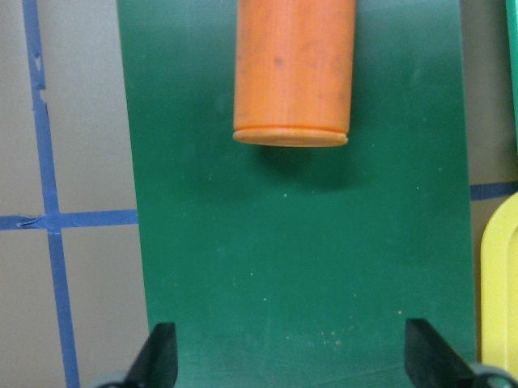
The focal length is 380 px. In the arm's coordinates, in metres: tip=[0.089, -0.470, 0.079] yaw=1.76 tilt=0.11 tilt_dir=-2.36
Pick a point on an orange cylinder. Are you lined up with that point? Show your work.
Orange cylinder: at (295, 44)
Where the gripper would land: (288, 318)
Gap right in the picture ≈ 0.005 m
Gap up in the picture ≈ 0.111 m
Picture right, in the arm's axes = (cos(yaw), sin(yaw)) = (cos(1.76), sin(1.76)) = (-0.188, 0.982)
Picture up, in the arm's axes = (-sin(yaw), cos(yaw)) = (-0.982, -0.188)
Move = gap right × picture right + gap up × picture up = 0.005 × (-0.188, 0.982) + 0.111 × (-0.982, -0.188) = (-0.110, -0.016) m
Goal = tip + move = (0.089, -0.470) + (-0.110, -0.016) = (-0.021, -0.486) m
Distance to move = √((-0.110)² + (-0.016)²) = 0.111 m
Lined up (within 0.02 m)? 0.111 ≥ 0.02, so no
